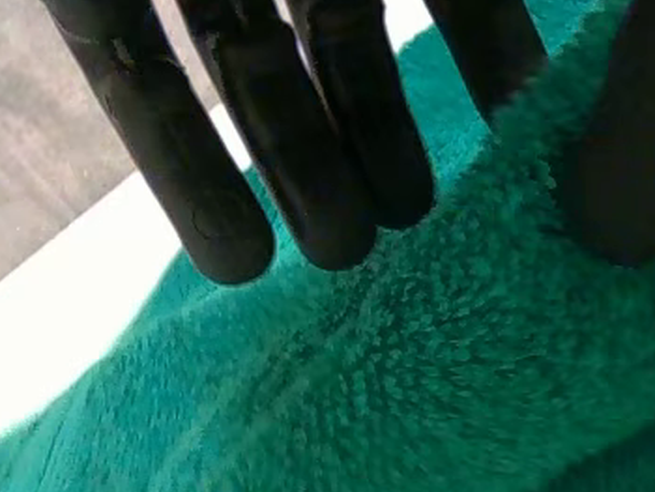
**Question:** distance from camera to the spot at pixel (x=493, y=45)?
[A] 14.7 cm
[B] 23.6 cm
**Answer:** A

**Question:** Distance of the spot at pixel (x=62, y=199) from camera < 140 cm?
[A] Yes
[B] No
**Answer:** A

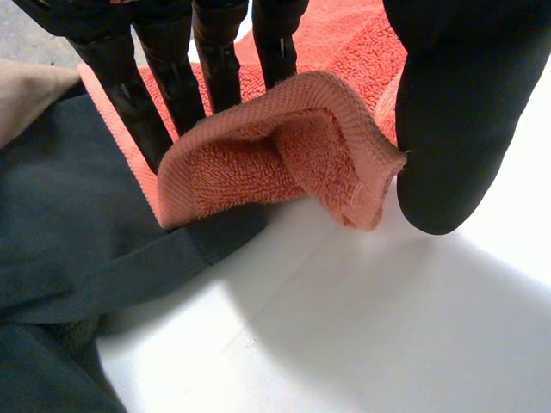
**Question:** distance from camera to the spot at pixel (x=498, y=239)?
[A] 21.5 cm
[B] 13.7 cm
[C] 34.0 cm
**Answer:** B

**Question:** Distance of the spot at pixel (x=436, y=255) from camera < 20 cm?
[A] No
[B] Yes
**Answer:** B

